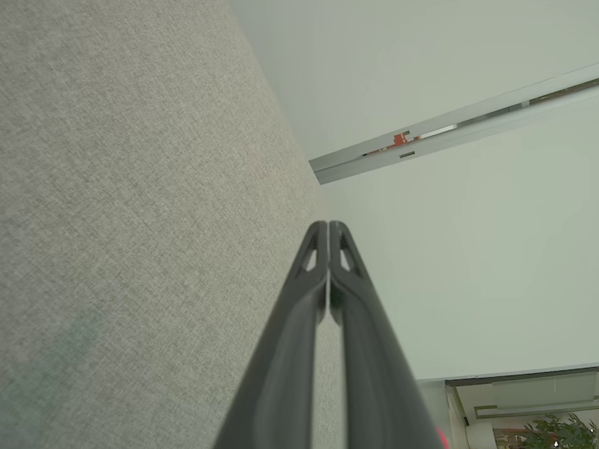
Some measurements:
Which one's nearer, the point at <1, 338> or the point at <224, 70>?
Answer:
the point at <1, 338>
Kindly provide the distance between the point at <542, 34> and the point at <224, 70>. (in cm)
Answer:
59.8 centimeters
Find the distance between the point at <428, 368> and the camera. (in cm)
Answer:
116.4 centimeters
Compare the depth of the point at <474, 125> and the point at <213, 100>; which is closer to the camera?
Answer:
the point at <213, 100>
is the camera less than 200 centimeters away from the point at <540, 275>
Answer:
yes
Compute the depth of the point at <542, 34> in camera coordinates. (in cm)
Answer:
51.1 centimeters
Compute the norm of the vector from the point at <213, 100> to the point at <1, 338>. (in cm)
Answer:
20.5 centimeters
